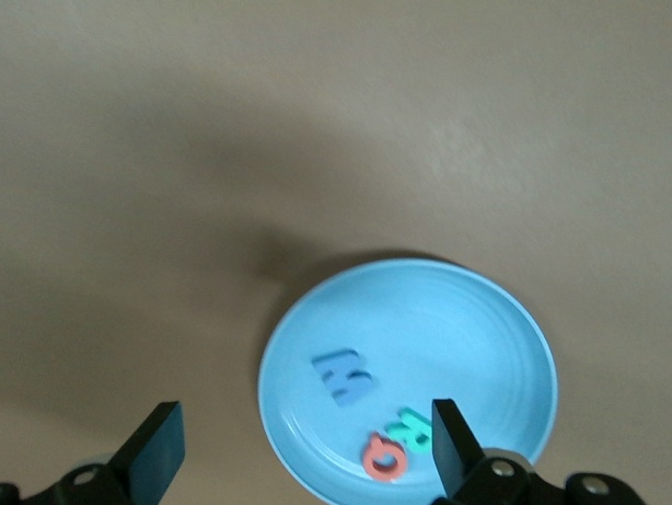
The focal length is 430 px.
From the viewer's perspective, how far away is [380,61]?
0.253 m

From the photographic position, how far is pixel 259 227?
282 mm

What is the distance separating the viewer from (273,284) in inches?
11.44

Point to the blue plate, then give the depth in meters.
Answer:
[443, 316], 0.285 meters

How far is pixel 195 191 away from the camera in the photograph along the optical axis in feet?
0.912

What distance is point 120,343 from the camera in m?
0.308

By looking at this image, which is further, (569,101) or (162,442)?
(569,101)

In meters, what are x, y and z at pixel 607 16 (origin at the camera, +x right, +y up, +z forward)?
(0.156, 0.135, 0.241)

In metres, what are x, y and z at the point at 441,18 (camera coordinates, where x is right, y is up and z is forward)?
(0.062, 0.137, 0.246)

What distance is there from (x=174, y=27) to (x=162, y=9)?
12 millimetres

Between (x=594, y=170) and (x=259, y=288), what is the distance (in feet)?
0.751

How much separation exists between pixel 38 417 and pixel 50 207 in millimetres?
169

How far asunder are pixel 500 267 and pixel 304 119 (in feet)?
0.522

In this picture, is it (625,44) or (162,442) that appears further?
(625,44)

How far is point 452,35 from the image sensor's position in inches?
9.75

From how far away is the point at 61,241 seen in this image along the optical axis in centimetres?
29.2

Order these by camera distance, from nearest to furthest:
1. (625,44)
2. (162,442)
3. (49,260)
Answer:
(162,442)
(625,44)
(49,260)

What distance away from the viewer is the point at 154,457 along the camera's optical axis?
12.5 cm
